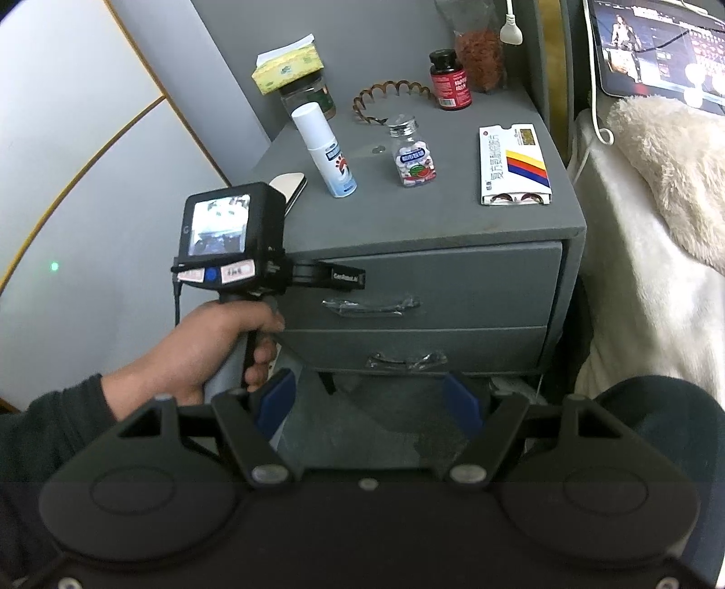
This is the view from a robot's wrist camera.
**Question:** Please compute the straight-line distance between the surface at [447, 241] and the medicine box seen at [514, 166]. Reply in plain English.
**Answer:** About 13.0 centimetres apart.

